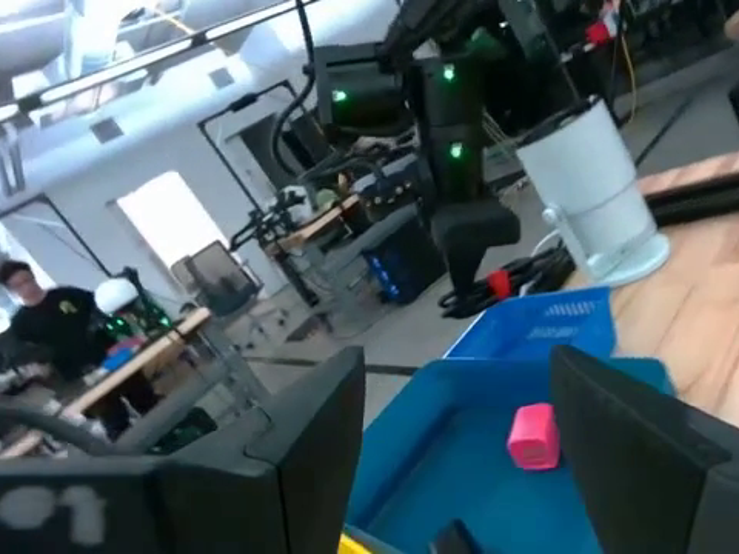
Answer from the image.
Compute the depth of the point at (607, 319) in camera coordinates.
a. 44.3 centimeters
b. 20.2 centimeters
a

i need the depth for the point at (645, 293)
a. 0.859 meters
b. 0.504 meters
b

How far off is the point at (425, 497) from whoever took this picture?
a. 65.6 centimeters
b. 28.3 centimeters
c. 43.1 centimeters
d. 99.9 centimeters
c

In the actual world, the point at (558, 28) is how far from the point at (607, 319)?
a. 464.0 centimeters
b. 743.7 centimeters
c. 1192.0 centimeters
a

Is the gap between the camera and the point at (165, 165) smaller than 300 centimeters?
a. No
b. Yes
a

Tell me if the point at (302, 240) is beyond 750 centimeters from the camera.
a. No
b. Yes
a

